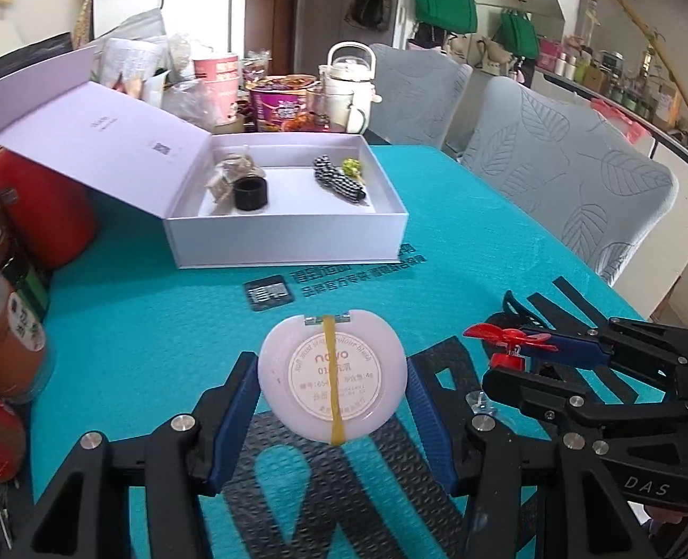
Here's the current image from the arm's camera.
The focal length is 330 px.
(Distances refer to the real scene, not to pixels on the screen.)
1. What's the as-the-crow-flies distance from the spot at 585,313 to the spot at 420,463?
~26.7 centimeters
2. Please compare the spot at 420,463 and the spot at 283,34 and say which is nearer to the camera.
The spot at 420,463
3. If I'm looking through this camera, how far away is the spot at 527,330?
~16.0 centimeters
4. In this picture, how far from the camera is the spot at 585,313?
~29.8 centimeters
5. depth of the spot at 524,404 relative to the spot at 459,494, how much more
~5.6 centimeters
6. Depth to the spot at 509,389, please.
~13.2 centimeters
